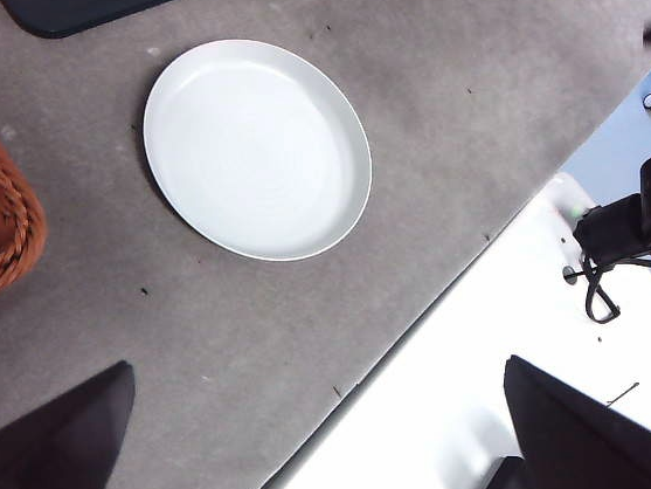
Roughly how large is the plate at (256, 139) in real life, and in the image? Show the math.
Real size ≈ 18.8 cm
Edge pixels: (150, 96), (365, 204)
Apparent size = √((365 - 150)² + (204 - 96)²) = 241 px
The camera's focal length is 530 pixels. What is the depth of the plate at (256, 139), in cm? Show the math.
Distance = focal length · real size / apparent size = 530 · 18.8 / 241 = 41.3 cm
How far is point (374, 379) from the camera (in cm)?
41.7
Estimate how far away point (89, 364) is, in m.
0.335
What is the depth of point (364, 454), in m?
0.395
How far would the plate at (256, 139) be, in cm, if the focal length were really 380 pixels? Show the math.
Distance = focal length · real size / apparent size = 380 · 18.8 / 241 = 29.6 cm
